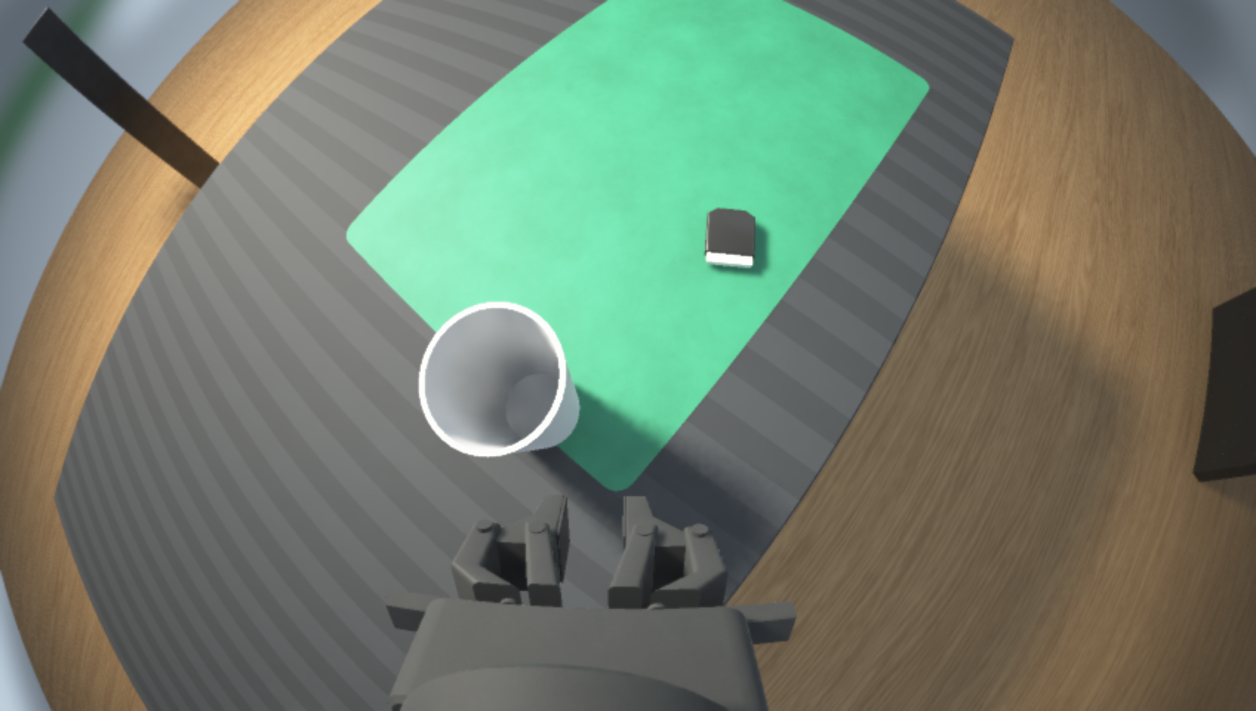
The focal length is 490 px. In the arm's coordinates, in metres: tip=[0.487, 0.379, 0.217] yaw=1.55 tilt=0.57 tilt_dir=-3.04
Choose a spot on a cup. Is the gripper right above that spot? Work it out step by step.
Cup: at (498, 382)
Where the gripper would land: (633, 500)
Offset right in the image ~ -0.089 m
Offset up in the image ~ 0.077 m
Image right, in the arm's axes = (cos(yaw), sin(yaw)) = (cos(1.55), sin(1.55)) = (0.021, 1.000)
Image up, in the arm's axes = (-sin(yaw), cos(yaw)) = (-1.000, 0.021)
Move = offset right * image right + offset up * image up = -0.089 * (0.021, 1.000) + 0.077 * (-1.000, 0.021) = (-0.079, -0.087) m
Goal = tip + move = (0.487, 0.379) + (-0.079, -0.087) = (0.408, 0.292) m
Length of the move = sqrt((-0.079)**2 + (-0.087)**2) = 0.118 m
Lined up (within 0.02 m)? 0.118 >= 0.02, so no
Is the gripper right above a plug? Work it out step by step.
Plug: at (730, 237)
Where the gripper would land: (633, 500)
Offset right in the image ~ 0.073 m
Offset up in the image ~ 0.188 m
Image right, in the arm's axes = (cos(yaw), sin(yaw)) = (cos(1.55), sin(1.55)) = (0.021, 1.000)
Image up, in the arm's axes = (-sin(yaw), cos(yaw)) = (-1.000, 0.021)
Move = offset right * image right + offset up * image up = 0.073 * (0.021, 1.000) + 0.188 * (-1.000, 0.021) = (-0.186, 0.077) m
Goal = tip + move = (0.487, 0.379) + (-0.186, 0.077) = (0.301, 0.456) m
Length of the move = sqrt((-0.186)**2 + 0.077**2) = 0.201 m
Lined up (within 0.02 m)? 0.201 >= 0.02, so no
